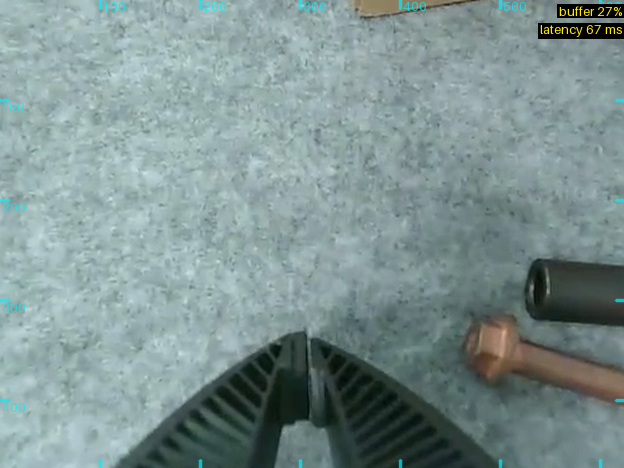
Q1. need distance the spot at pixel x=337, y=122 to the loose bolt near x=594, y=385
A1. The distance is about 11.4 cm.

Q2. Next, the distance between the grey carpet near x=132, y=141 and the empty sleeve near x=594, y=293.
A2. It's about 15.0 cm.

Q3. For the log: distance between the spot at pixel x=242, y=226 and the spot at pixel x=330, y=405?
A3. About 7.7 cm apart.

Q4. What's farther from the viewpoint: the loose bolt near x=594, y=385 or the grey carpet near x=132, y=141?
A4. I'd go with the grey carpet.

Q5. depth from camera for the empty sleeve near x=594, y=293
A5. Roughly 15.3 cm.

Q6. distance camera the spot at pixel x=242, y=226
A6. Maybe 17.8 cm.

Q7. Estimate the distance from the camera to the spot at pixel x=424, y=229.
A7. About 17.7 cm from the camera.

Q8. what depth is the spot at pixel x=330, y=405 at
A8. Depth: 11.6 cm.

